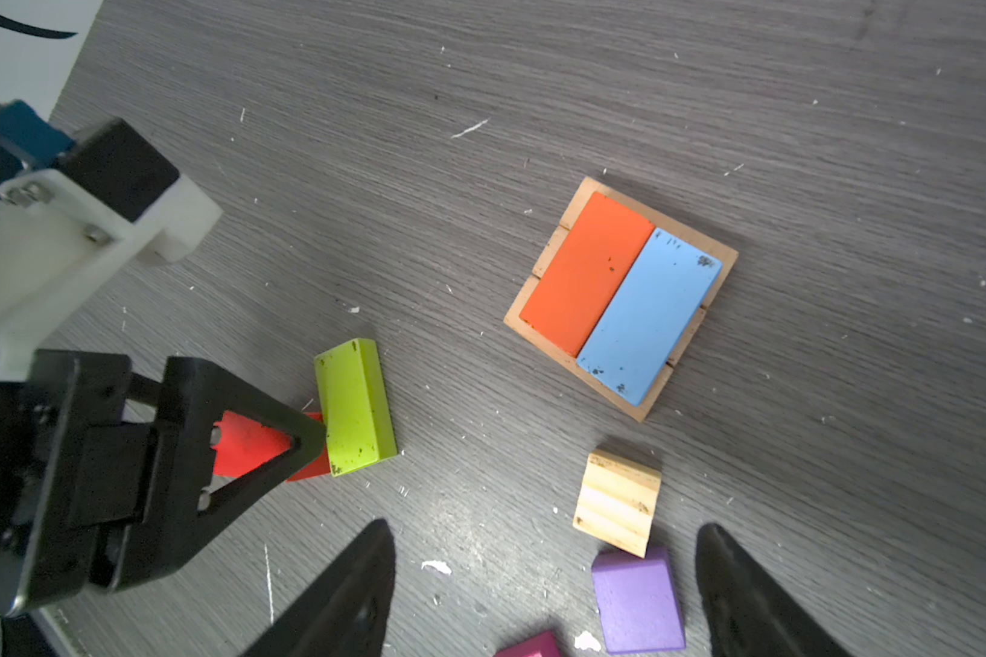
Question: Determine whether the gripper is lined up with the tan cube at (x=617, y=505) to a tolerance of 0.03 m. True or false?
Answer: false

Question: Specify the displacement of the fingertips to the tower at (x=620, y=297), resolved along the gripper's left-right, up-down and forward-back axes.
Answer: right 0.030 m, up 0.020 m and forward 0.082 m

Question: How far is the tan cube at (x=617, y=505) from where the picture was taken?
Answer: 0.161 m

